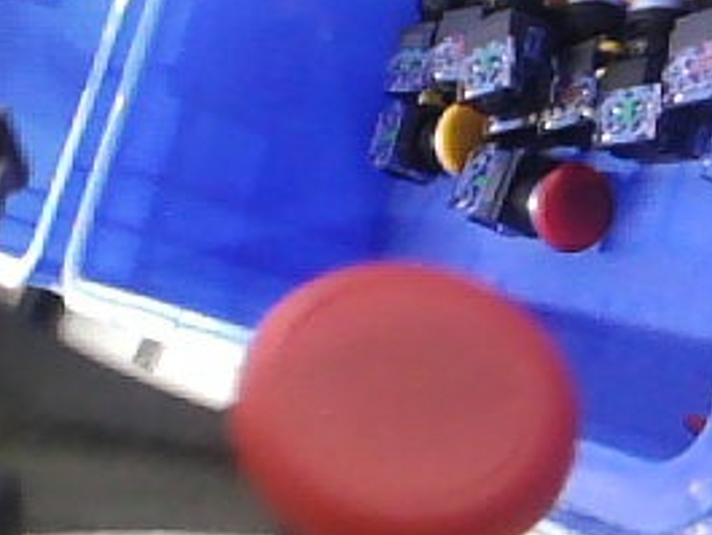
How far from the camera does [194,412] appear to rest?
192 millimetres

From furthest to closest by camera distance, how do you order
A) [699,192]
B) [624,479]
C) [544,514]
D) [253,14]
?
[253,14], [699,192], [624,479], [544,514]

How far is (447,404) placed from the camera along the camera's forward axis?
5.63 inches

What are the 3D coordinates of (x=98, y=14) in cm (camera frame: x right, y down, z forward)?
(-21.3, -20.9, 108.8)

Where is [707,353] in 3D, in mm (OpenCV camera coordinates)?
(131, 32, 495)

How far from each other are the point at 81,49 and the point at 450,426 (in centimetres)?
99.2

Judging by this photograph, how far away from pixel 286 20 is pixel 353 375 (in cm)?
53.9

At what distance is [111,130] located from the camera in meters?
0.628

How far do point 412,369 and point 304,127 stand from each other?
53.9 cm

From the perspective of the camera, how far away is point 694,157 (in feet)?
1.739

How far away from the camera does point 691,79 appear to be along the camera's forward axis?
19.92 inches

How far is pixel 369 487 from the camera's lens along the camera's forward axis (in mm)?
137

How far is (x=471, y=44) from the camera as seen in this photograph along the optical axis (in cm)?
59.5

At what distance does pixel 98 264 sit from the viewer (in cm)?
62.3

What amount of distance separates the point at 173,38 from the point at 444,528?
1.724ft

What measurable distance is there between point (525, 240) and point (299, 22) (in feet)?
0.551

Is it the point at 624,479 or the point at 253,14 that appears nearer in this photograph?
the point at 624,479

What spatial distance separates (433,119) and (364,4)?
0.259ft

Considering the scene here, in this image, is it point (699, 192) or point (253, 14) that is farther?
point (253, 14)

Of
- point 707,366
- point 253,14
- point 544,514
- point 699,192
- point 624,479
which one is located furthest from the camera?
point 253,14

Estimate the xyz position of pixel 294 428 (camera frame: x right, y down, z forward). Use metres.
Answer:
(-0.006, 0.017, 0.140)

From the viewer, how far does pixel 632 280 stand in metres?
0.540

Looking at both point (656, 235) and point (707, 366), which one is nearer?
point (707, 366)
